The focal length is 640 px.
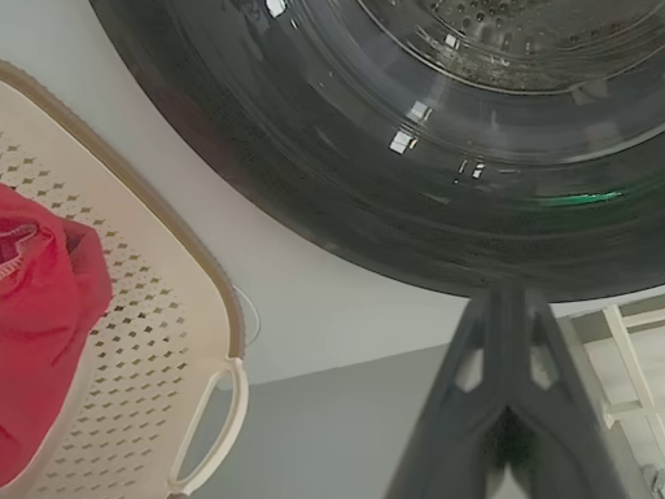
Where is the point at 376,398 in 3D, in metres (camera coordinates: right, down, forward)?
(0.067, 0.218, 0.955)

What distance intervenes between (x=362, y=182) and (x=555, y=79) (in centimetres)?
14.7

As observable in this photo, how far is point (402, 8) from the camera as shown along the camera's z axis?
1.371 ft

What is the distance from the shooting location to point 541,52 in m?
0.396

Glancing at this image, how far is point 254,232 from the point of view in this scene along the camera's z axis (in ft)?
1.728

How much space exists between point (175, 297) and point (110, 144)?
0.133m

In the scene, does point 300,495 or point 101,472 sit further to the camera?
point 300,495

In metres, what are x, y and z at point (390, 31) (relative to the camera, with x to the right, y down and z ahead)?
(0.038, -0.147, 0.424)

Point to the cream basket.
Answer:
(141, 241)

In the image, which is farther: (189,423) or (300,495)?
(300,495)

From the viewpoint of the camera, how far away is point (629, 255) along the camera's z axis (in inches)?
15.40

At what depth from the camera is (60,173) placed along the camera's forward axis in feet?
1.654

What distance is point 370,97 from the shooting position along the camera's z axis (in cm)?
42.5

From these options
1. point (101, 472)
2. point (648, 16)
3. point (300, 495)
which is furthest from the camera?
point (300, 495)

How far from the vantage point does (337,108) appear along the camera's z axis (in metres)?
0.415

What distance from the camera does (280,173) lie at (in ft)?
1.428

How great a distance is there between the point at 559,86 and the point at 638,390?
1570 millimetres

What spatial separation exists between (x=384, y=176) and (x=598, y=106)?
0.491 ft
